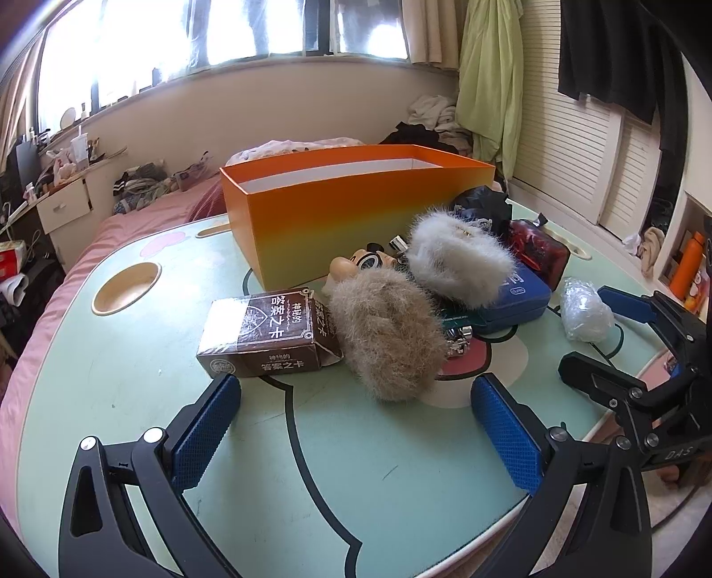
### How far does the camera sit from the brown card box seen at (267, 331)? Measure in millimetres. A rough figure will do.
123 millimeters

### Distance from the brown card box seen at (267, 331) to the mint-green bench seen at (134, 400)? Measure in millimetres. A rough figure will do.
87 millimeters

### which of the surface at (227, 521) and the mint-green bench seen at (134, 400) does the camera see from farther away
the mint-green bench seen at (134, 400)

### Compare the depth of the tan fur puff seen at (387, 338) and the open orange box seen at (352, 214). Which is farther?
the open orange box

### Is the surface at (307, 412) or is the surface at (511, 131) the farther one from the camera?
the surface at (511, 131)

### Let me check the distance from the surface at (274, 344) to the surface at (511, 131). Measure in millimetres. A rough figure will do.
1176 millimeters

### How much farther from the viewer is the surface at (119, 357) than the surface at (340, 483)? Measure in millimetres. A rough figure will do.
38 millimeters

